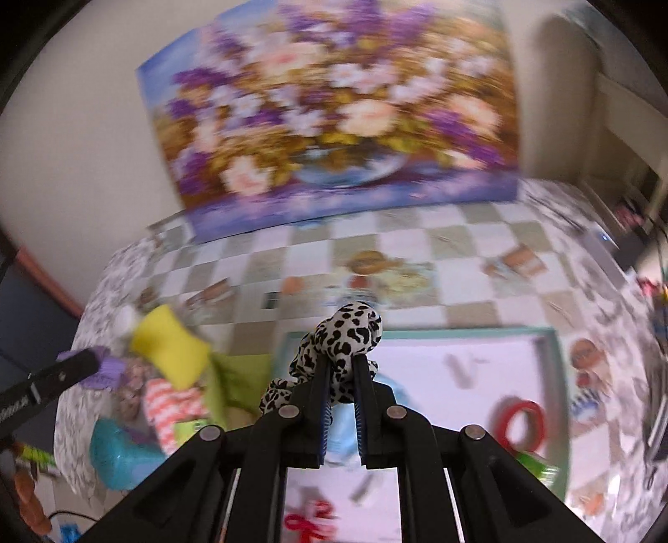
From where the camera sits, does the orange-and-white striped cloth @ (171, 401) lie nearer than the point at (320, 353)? no
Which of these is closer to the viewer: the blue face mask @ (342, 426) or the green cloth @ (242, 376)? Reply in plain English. For the blue face mask @ (342, 426) versus the green cloth @ (242, 376), closer to the camera is the blue face mask.
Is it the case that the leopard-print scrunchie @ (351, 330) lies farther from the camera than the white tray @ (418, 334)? no
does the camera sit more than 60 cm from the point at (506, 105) no
